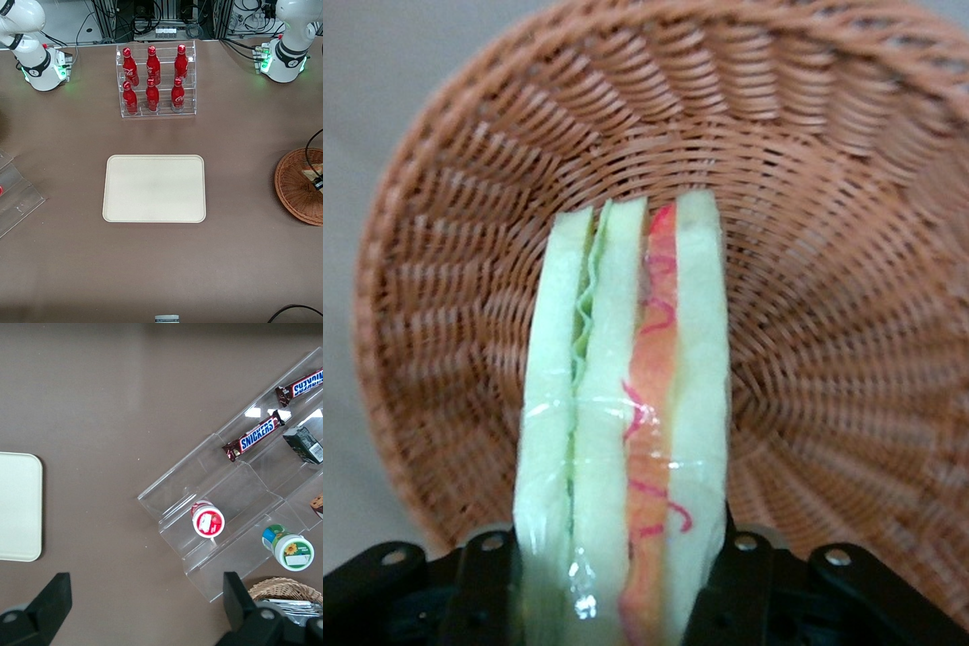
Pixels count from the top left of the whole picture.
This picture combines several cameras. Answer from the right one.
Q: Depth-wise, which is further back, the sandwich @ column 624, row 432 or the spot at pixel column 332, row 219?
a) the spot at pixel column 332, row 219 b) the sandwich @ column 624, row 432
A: a
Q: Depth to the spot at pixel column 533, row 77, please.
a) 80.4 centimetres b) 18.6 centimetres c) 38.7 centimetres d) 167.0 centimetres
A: b
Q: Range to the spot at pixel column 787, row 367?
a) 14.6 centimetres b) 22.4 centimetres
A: b
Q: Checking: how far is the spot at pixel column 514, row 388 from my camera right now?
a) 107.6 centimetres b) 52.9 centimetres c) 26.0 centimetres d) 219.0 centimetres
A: c
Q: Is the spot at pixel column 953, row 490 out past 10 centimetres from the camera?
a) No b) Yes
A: b
